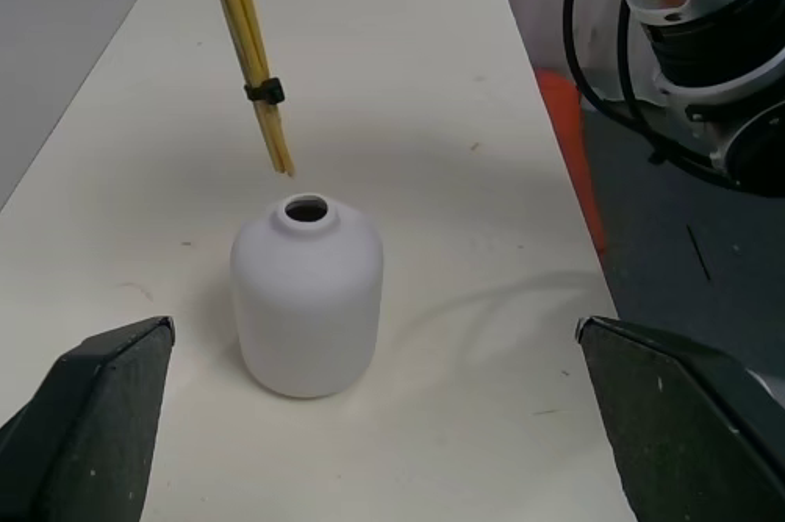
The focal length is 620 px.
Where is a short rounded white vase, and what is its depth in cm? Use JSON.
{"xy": [307, 260], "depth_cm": 24.4}
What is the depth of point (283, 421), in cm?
28.0
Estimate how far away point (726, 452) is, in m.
0.07
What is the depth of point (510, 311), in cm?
32.2
